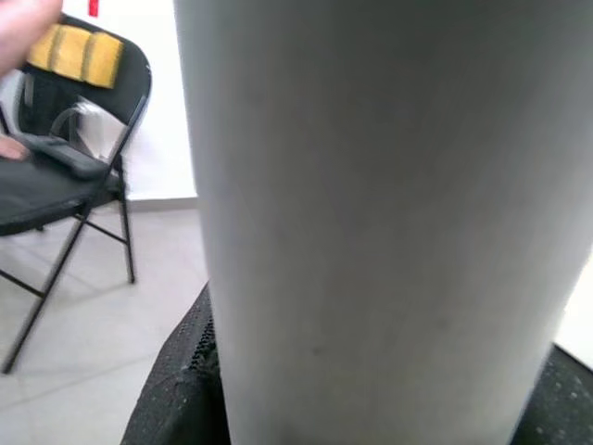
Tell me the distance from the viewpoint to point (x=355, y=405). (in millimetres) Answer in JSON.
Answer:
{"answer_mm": 61}
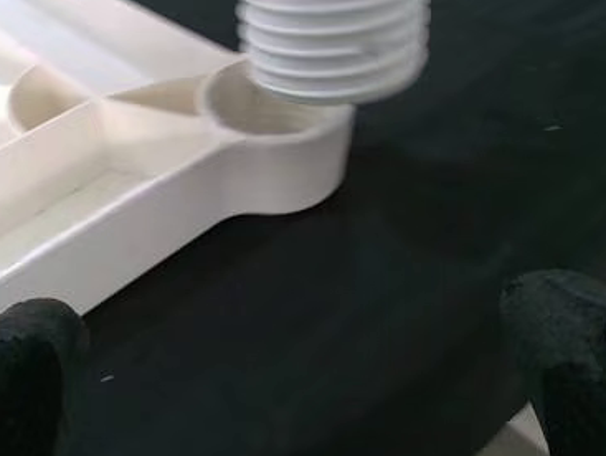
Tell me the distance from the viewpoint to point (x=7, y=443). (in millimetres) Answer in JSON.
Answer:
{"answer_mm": 70}
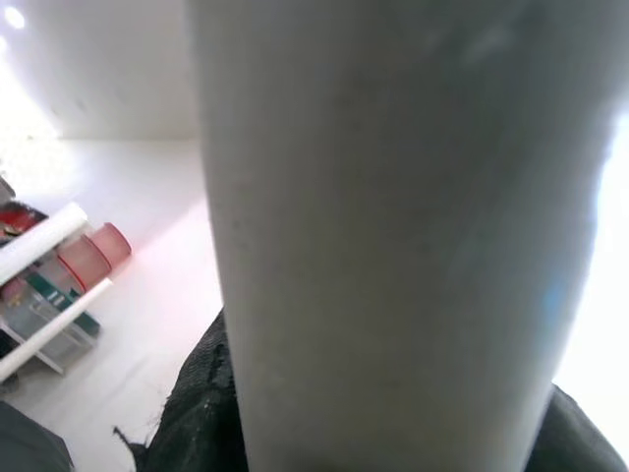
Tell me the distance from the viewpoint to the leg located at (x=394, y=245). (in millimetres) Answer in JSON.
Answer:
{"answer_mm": 54}
